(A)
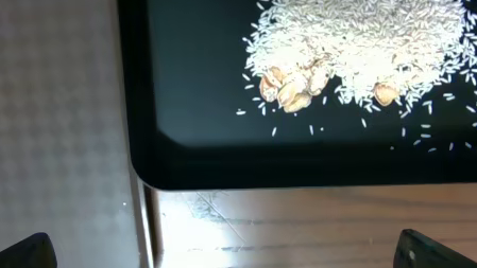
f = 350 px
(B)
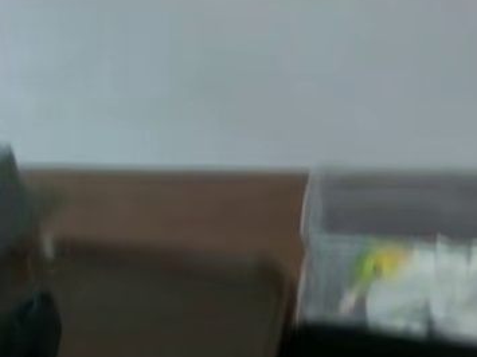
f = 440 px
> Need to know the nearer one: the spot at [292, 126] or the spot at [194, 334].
the spot at [194, 334]
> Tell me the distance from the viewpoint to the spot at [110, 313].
15.4 inches
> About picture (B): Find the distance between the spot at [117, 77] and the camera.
24.9 inches
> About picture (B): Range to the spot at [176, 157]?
26.4 inches
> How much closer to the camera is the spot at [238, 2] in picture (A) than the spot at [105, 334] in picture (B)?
4.7 inches
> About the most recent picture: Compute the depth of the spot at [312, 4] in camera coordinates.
21.5 inches
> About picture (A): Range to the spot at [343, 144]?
10.5 inches
